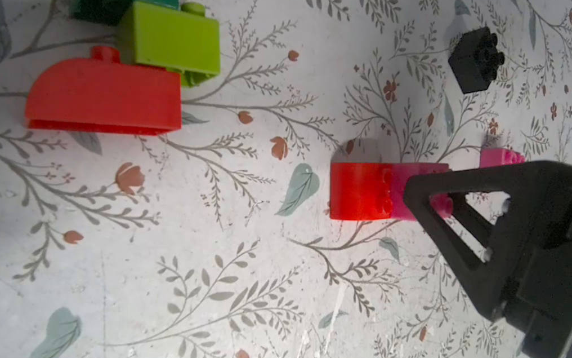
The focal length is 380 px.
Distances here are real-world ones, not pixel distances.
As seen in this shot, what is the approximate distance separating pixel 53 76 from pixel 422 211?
17.8 cm

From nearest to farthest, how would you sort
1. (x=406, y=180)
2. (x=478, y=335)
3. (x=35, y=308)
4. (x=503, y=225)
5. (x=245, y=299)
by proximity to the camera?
(x=35, y=308), (x=503, y=225), (x=245, y=299), (x=406, y=180), (x=478, y=335)

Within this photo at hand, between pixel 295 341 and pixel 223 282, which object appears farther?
pixel 295 341

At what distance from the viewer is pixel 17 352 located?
0.453 feet

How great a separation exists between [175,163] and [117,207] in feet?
0.100

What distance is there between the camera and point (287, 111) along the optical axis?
208 mm

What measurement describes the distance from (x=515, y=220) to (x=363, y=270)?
10.2cm

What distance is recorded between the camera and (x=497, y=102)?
13.32 inches

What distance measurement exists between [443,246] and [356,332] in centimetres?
8.3

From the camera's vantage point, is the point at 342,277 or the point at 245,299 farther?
the point at 342,277

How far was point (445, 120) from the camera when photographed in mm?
293

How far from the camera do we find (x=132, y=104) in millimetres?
132

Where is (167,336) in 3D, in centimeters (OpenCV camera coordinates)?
(-5.4, 6.8, 17.0)

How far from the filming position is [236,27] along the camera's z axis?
19.0cm

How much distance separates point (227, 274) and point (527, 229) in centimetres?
13.7

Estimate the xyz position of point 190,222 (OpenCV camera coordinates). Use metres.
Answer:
(-0.044, 0.020, 0.176)

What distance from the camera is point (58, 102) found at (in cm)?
12.0

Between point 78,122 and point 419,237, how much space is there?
0.232 meters

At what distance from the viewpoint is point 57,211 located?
0.146 meters

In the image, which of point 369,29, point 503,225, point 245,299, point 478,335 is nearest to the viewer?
point 503,225

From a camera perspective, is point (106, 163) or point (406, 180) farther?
point (406, 180)

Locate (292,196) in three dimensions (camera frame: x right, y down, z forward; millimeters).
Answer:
(4, 10, 210)

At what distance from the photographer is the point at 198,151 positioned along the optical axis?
0.179 metres
